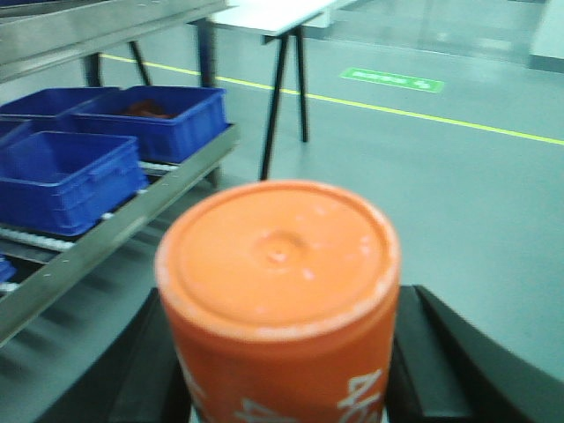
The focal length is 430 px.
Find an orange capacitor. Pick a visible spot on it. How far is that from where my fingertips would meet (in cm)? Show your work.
Where the fingertips would meet: at (281, 306), depth ≈ 12.0 cm
Orange capacitor: at (278, 291), depth ≈ 7.8 cm
Forward = object depth - fingertip depth = 7.8 - 12.0 = -4.2 cm
Right of the fingertips ≈ 0.0 cm
Down from the fingertips ≈ -1.3 cm
Distance = sqrt(forward^2 + right^2 + down^2) = sqrt((-4.2)^2 + 0.0^2 + (-1.3)^2) = 4.4 cm
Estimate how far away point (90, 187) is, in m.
1.22
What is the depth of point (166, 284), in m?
0.08
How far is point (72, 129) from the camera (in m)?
1.63
